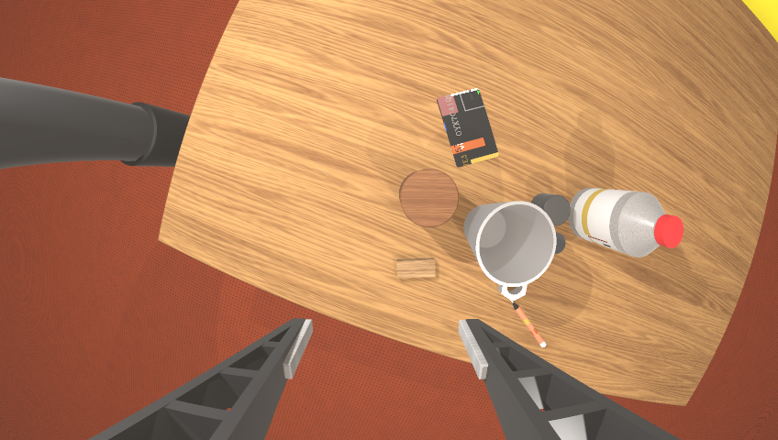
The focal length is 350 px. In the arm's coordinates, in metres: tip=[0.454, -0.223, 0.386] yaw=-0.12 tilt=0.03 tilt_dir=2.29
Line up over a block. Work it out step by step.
Block: at (416, 268)
Spot straight below the gripper: (391, 222)
Offset right in the image ~ 0.029 m
Offset up in the image ~ -0.052 m
Image right, in the arm's axes = (cos(yaw), sin(yaw)) = (cos(-0.12), sin(-0.12)) = (0.993, -0.120)
Image up, in the arm's axes = (-sin(yaw), cos(yaw)) = (0.120, 0.993)
Move = offset right * image right + offset up * image up = 0.029 * (0.993, -0.120) + (-0.052) * (0.120, 0.993) = (0.023, -0.055) m
Target = tip + move = (0.454, -0.223) + (0.023, -0.055) = (0.477, -0.278) m
Distance to move = sqrt(0.023**2 + (-0.055)**2) = 0.060 m
Lined up already (within 0.02 m)? 0.060 >= 0.02, so no
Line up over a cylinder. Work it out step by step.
Cylinder: at (428, 197)
Spot straight below the gripper: (391, 222)
Offset right in the image ~ 0.035 m
Offset up in the image ~ 0.034 m
Image right, in the arm's axes = (cos(yaw), sin(yaw)) = (cos(-0.12), sin(-0.12)) = (0.993, -0.120)
Image up, in the arm's axes = (-sin(yaw), cos(yaw)) = (0.120, 0.993)
Move = offset right * image right + offset up * image up = 0.035 * (0.993, -0.120) + 0.034 * (0.120, 0.993) = (0.039, 0.030) m
Target = tip + move = (0.454, -0.223) + (0.039, 0.030) = (0.493, -0.193) m
Distance to move = sqrt(0.039**2 + 0.030**2) = 0.049 m
Lined up already (within 0.02 m)? 0.049 >= 0.02, so no
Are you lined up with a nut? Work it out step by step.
Nut: at (514, 292)
Spot straight below the gripper: (391, 222)
Offset right in the image ~ 0.153 m
Offset up in the image ~ -0.085 m
Image right, in the arm's axes = (cos(yaw), sin(yaw)) = (cos(-0.12), sin(-0.12)) = (0.993, -0.120)
Image up, in the arm's axes = (-sin(yaw), cos(yaw)) = (0.120, 0.993)
Move = offset right * image right + offset up * image up = 0.153 * (0.993, -0.120) + (-0.085) * (0.120, 0.993) = (0.142, -0.103) m
Target = tip + move = (0.454, -0.223) + (0.142, -0.103) = (0.596, -0.326) m
Distance to move = sqrt(0.142**2 + (-0.103)**2) = 0.175 m
Lined up (within 0.02 m)? 0.175 >= 0.02, so no
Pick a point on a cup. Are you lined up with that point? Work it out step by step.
Cup: at (511, 241)
Spot straight below the gripper: (391, 222)
Offset right in the image ~ 0.137 m
Offset up in the image ~ -0.017 m
Image right, in the arm's axes = (cos(yaw), sin(yaw)) = (cos(-0.12), sin(-0.12)) = (0.993, -0.120)
Image up, in the arm's axes = (-sin(yaw), cos(yaw)) = (0.120, 0.993)
Move = offset right * image right + offset up * image up = 0.137 * (0.993, -0.120) + (-0.017) * (0.120, 0.993) = (0.134, -0.033) m
Target = tip + move = (0.454, -0.223) + (0.134, -0.033) = (0.588, -0.256) m
Distance to move = sqrt(0.134**2 + (-0.033)**2) = 0.138 m
Lined up (within 0.02 m)? 0.138 >= 0.02, so no
